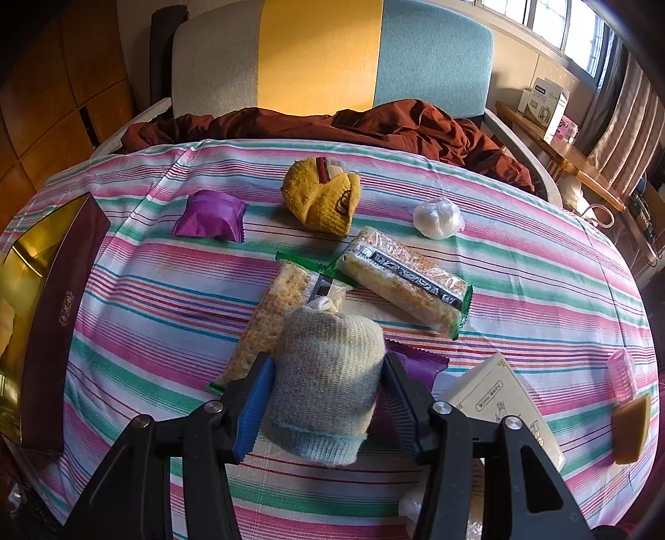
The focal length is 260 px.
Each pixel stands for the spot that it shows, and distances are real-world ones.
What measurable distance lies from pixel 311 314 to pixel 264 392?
40mm

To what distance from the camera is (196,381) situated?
0.474 ft

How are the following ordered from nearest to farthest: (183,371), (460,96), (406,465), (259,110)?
(406,465)
(183,371)
(259,110)
(460,96)

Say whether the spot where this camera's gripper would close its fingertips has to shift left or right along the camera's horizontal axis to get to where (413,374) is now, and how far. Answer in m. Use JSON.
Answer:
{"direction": "right", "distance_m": 0.045}

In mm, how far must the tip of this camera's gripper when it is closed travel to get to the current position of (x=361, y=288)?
77

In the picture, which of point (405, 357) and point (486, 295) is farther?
point (486, 295)

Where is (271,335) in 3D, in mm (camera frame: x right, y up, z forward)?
(-33, -27, 145)

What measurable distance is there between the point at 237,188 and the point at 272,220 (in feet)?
0.23

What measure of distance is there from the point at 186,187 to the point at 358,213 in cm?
20.2

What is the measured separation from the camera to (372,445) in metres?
0.13

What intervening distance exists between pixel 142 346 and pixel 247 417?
0.447 ft

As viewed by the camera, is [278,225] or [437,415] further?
[278,225]

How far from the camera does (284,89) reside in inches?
24.60

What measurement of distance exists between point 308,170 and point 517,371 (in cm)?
23.8

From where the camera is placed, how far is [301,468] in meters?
0.12

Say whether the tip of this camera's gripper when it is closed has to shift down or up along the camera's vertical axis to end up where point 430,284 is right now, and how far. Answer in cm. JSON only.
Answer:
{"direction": "up", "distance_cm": 4.1}

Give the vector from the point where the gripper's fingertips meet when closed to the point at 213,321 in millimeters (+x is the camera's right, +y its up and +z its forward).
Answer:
(-82, 14, 39)

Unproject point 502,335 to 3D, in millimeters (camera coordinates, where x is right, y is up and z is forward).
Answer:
(146, -38, 174)

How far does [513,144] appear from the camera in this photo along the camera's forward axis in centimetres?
45.5

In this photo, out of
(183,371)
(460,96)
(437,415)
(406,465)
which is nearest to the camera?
(437,415)

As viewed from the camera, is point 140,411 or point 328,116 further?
point 328,116

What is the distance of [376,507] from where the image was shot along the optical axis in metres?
0.11

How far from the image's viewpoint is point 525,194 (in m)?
0.30

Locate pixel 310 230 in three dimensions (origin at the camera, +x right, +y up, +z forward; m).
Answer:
(-0.015, 0.052, 0.219)

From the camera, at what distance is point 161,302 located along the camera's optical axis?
0.566 ft

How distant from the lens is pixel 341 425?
8.9 cm
